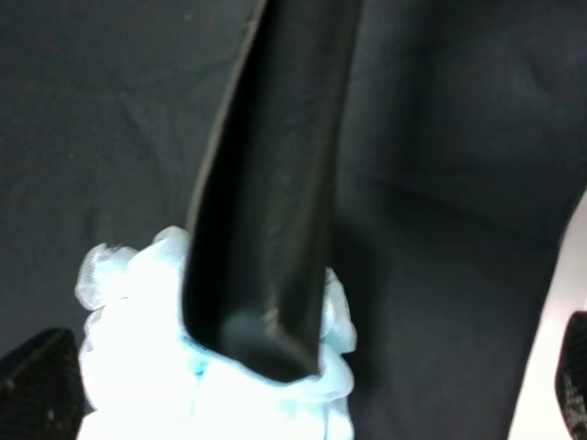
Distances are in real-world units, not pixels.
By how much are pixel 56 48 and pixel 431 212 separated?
257mm

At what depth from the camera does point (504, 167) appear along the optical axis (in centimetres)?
36.8

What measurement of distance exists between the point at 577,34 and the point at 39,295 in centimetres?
38.2

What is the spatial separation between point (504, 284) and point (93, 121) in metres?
0.272

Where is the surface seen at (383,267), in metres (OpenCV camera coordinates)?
(0.056, 0.030, 0.360)

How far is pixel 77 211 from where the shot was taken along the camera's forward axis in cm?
35.9

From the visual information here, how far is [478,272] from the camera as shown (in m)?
0.356

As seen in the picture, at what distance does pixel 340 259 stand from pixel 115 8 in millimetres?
212

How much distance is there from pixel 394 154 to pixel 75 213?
0.205 metres

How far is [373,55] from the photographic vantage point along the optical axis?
388mm

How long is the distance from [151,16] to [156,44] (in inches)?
0.71

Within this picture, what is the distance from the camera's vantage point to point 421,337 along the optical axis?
0.350 m

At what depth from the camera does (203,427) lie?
0.262 m

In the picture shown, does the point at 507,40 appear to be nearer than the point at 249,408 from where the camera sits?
No

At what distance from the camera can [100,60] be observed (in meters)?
0.363

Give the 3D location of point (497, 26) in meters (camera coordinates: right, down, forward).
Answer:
(0.135, -0.128, 0.385)

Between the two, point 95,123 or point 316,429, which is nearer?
point 316,429

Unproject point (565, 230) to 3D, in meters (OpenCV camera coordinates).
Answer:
(0.167, 0.007, 0.359)

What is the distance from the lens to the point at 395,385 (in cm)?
34.4

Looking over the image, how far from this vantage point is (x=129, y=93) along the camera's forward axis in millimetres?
360
